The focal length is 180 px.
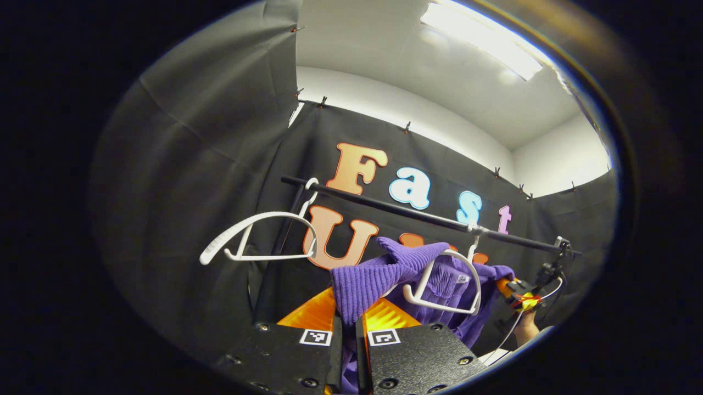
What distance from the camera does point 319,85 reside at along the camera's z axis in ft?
4.373

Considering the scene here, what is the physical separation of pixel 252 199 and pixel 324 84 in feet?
4.680

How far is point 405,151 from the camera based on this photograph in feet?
2.919

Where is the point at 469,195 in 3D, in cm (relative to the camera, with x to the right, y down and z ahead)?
(69.0, -3.3, 85.0)

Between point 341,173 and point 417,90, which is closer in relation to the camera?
point 341,173

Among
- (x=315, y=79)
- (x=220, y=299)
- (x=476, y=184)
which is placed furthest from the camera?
(x=315, y=79)

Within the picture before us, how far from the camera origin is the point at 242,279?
26.87 inches

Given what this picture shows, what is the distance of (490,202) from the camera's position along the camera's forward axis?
0.865 meters

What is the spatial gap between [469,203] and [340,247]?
0.759m

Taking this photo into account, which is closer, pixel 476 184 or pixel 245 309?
pixel 245 309

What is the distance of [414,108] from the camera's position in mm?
1494

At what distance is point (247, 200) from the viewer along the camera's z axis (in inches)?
27.78

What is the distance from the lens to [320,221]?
74.1cm

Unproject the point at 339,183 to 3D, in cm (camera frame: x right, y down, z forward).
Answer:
(-5.1, -8.5, 79.4)

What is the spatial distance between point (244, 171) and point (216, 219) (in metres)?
0.250

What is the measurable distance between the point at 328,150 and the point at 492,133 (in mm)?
2408

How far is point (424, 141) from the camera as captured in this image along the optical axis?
930 mm

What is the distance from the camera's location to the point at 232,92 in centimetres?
33.8

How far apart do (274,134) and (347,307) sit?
0.897 m

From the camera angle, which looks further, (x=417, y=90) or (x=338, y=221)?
(x=417, y=90)

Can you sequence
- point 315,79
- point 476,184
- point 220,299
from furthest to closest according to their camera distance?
point 315,79 > point 476,184 > point 220,299

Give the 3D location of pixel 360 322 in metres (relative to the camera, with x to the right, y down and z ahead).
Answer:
(0.006, 0.085, 0.083)

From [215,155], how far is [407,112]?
5.372 ft
